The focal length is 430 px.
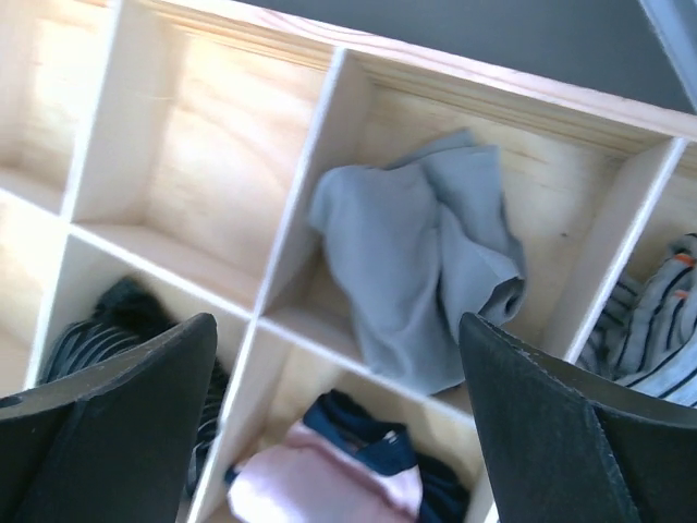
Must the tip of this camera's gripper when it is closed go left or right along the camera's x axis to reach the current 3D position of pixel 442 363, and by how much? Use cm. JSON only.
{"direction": "right", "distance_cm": 3.7}

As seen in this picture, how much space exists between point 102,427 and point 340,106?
0.436ft

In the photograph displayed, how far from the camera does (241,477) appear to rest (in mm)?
182

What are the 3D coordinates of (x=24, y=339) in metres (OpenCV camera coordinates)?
(-0.212, 0.049, 0.276)

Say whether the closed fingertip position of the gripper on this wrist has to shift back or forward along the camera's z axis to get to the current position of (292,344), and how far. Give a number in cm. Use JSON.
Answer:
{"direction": "forward", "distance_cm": 6.1}

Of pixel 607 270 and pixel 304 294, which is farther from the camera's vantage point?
pixel 304 294

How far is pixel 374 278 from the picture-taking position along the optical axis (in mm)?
151

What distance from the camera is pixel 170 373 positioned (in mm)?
107

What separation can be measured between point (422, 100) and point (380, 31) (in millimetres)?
38

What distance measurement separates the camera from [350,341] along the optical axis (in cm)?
17.3

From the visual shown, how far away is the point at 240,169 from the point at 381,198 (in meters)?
0.094

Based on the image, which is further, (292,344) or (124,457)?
(292,344)

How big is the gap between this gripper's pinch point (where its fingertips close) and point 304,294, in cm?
5.7

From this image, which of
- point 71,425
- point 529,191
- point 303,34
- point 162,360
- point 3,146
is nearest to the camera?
point 71,425

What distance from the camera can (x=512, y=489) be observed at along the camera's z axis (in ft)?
0.337

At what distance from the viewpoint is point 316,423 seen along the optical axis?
184mm

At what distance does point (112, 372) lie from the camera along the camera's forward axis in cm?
9.1

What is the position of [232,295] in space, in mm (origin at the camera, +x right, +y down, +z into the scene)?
(-48, 13, 178)

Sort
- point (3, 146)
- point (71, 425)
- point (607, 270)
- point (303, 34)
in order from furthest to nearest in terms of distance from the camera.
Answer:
1. point (3, 146)
2. point (303, 34)
3. point (607, 270)
4. point (71, 425)

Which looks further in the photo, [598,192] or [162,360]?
[598,192]

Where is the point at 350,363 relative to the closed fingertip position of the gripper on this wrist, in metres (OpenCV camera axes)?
(0.004, 0.015, 0.005)

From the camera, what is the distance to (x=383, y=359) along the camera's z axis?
15.0cm

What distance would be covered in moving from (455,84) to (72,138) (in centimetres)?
22.5

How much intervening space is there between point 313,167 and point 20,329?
245mm

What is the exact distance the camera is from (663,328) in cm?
13.1

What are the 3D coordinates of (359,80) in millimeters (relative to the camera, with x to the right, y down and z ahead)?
(5, -75, 172)

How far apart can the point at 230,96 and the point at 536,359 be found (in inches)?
7.39
